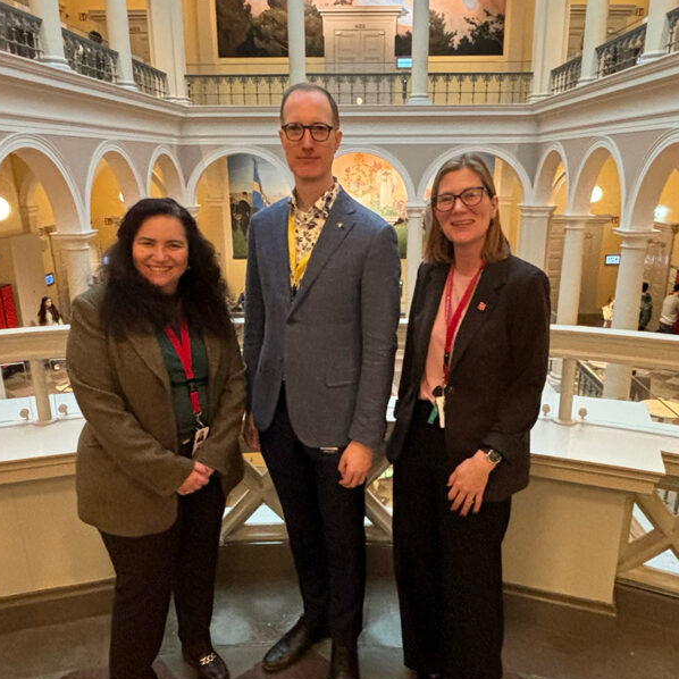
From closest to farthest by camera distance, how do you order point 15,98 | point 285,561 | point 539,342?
point 539,342 → point 285,561 → point 15,98

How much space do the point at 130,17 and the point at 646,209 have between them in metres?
16.3

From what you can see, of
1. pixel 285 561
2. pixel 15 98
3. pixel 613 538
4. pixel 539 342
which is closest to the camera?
pixel 539 342

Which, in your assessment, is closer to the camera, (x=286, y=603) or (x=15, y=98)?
(x=286, y=603)

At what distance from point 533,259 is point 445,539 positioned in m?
14.1

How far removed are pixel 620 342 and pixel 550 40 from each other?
13.6 meters

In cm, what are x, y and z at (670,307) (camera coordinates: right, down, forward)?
(629, -61, 1173)

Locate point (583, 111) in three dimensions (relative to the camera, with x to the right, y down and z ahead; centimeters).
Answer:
(453, -422, 1156)

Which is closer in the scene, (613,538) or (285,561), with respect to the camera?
(613,538)

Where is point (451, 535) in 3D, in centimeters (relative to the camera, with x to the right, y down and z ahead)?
(36, 63, 200)

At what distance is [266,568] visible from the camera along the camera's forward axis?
9.29 ft

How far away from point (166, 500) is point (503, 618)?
4.37 ft

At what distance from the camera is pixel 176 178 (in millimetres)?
15039

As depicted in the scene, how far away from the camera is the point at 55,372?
217 inches

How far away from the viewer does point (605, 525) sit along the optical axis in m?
2.38

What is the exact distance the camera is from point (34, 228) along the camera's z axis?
1575 cm

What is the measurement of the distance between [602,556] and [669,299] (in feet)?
35.6

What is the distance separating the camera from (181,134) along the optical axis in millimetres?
15028

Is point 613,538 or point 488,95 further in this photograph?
point 488,95

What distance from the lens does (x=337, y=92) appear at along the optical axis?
1586 cm

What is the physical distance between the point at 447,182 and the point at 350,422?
80 cm

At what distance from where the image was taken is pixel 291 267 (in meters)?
2.05

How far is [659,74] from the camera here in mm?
8227
